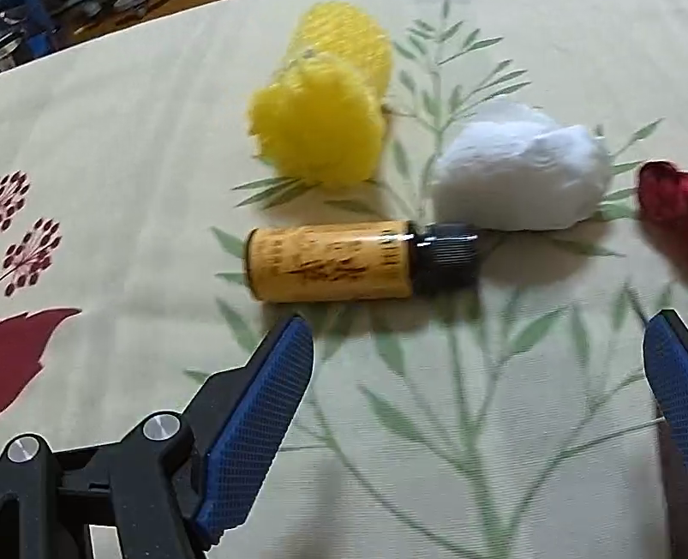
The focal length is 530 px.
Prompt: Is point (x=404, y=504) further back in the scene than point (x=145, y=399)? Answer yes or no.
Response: No

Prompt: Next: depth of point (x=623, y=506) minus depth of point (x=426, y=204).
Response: Depth difference is -0.07 m.

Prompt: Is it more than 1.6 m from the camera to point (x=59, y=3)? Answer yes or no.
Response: Yes

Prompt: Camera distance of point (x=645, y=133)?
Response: The camera is 0.18 m from point (x=645, y=133).

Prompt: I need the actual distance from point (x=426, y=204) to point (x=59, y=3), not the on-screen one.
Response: That's roughly 2.81 m.

